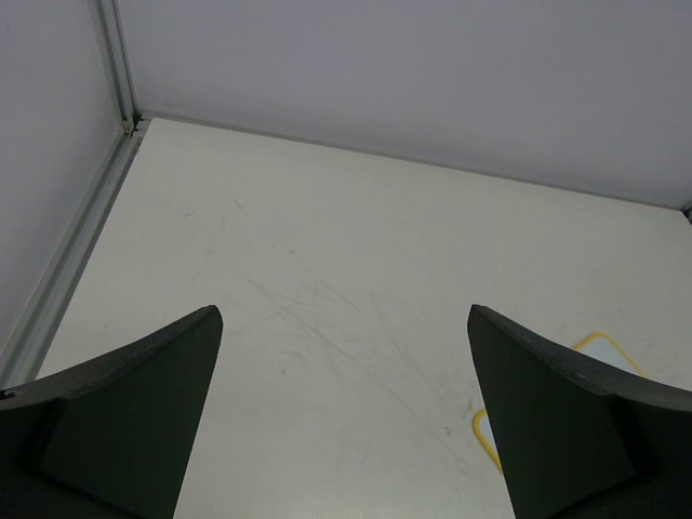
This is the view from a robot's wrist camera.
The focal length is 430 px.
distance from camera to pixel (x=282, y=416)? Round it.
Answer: Around 48 cm.
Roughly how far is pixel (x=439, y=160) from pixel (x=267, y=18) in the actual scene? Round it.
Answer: Straight line: 40 cm.
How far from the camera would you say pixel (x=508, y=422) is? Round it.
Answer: That's 11 cm.
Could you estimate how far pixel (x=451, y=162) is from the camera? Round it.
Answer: Looks like 84 cm.
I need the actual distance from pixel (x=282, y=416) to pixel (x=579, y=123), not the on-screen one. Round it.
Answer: Straight line: 72 cm.
